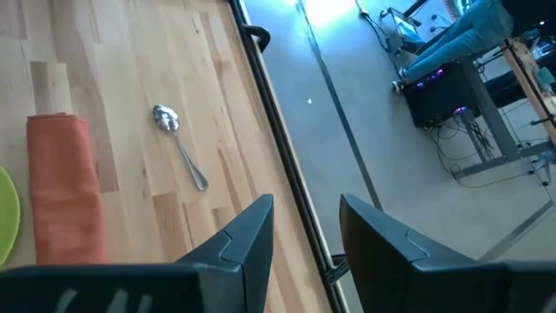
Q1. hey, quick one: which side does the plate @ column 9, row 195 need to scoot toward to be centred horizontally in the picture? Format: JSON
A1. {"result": "right"}

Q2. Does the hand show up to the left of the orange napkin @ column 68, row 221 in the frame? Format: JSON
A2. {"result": false}

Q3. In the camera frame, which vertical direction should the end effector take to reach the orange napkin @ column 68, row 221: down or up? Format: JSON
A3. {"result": "down"}

